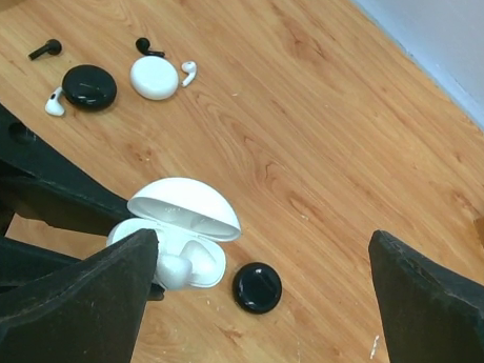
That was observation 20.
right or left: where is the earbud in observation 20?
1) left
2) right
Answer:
1) left
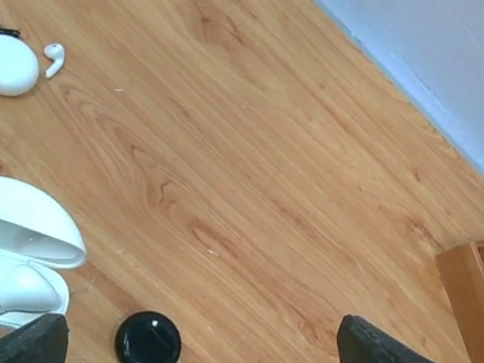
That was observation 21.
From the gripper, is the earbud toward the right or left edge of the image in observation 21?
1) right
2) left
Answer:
2) left
